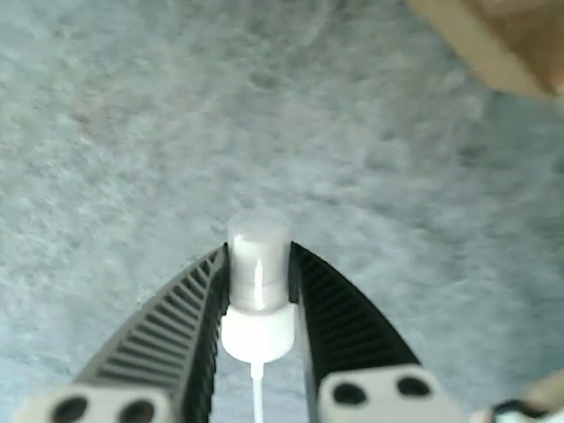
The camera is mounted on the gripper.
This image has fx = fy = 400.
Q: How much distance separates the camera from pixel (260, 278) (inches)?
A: I'd say 5.0 inches.
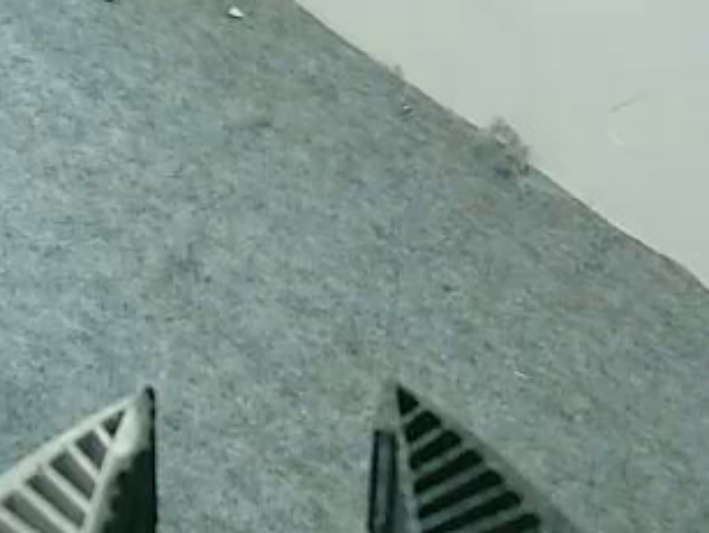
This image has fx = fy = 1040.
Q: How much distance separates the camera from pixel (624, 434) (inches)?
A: I'd say 13.6 inches.
